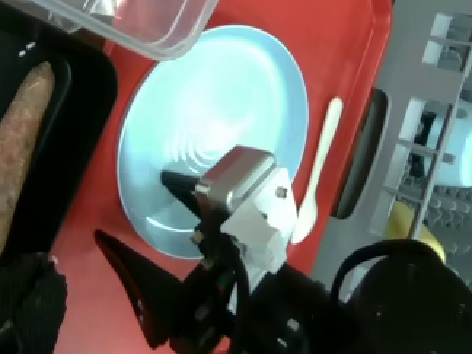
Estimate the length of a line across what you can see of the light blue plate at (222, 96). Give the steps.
True size ≈ 18.0 cm
Edges: (124, 208), (294, 61)
Apparent size = √((294 − 124)² + (208 − 61)²) = 225 px
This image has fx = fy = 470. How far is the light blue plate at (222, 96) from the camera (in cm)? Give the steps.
Depth = focal length × true size / apparent size = 470 × 18.0 / 225 = 37.6 cm
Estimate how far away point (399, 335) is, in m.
0.20
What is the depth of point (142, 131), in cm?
32.9
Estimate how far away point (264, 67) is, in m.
0.40
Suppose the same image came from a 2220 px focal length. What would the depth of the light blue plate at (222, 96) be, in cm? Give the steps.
Depth = focal length × true size / apparent size = 2220 × 18.0 / 225 = 177.6 cm
